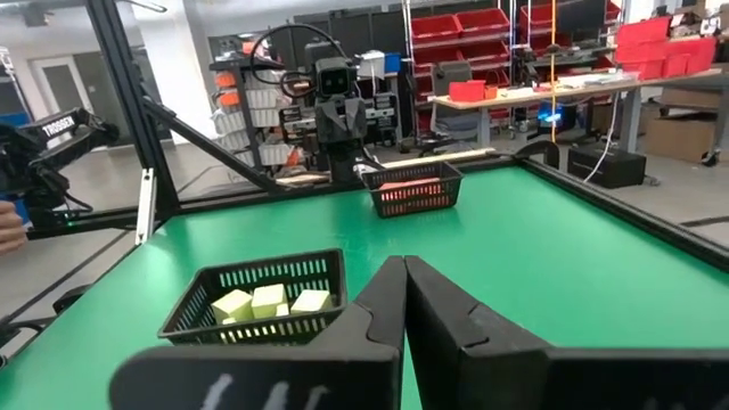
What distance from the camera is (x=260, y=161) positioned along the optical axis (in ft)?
9.262

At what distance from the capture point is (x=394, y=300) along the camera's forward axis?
76 millimetres

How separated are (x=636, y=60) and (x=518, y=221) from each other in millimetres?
2729

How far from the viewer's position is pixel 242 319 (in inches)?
13.59

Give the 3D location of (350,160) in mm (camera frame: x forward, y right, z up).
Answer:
(727, -34, 93)

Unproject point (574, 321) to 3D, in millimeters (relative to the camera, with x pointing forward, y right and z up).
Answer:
(326, 183, -101)

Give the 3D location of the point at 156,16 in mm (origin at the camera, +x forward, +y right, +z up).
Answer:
(4223, -2429, 2200)

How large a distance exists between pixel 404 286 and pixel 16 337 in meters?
0.526

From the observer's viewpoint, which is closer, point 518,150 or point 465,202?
point 465,202

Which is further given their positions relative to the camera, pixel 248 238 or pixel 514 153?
pixel 514 153

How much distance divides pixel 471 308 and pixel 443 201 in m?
0.531

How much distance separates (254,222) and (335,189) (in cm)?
17.6

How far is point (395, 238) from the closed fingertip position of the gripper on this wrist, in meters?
0.414

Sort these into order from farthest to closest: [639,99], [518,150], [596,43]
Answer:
[596,43], [639,99], [518,150]

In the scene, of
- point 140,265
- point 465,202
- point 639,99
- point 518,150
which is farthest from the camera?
point 639,99

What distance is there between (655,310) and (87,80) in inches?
204.74

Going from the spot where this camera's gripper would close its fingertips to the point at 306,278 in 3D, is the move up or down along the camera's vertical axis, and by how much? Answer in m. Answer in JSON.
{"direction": "down", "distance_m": 0.055}

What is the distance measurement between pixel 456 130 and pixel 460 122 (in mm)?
88

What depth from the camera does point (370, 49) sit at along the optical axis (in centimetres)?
431.6

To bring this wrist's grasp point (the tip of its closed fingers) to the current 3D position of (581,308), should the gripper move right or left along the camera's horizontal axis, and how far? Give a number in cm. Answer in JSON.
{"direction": "right", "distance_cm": 18.8}

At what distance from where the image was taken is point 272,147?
2.778 meters

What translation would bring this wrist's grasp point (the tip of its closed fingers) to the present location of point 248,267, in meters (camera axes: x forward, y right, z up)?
(0.272, -0.133, -0.043)

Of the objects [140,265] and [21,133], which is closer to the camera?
[140,265]

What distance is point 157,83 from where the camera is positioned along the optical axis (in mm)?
4430

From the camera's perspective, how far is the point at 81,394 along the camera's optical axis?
12.39 inches

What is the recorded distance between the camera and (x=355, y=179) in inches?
29.55

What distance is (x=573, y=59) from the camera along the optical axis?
132.87 inches
